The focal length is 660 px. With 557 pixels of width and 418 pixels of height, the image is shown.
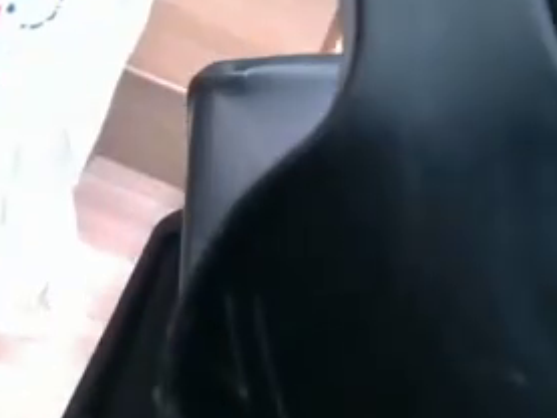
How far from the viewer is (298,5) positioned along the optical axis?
79.9 cm

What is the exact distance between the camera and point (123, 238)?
2.483 feet

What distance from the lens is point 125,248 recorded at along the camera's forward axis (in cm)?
74.6

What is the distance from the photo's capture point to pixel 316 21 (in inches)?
31.67

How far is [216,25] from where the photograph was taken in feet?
2.695

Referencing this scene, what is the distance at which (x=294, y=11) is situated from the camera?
803mm

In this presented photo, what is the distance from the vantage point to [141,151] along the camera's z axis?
34.99 inches

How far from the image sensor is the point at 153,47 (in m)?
0.839
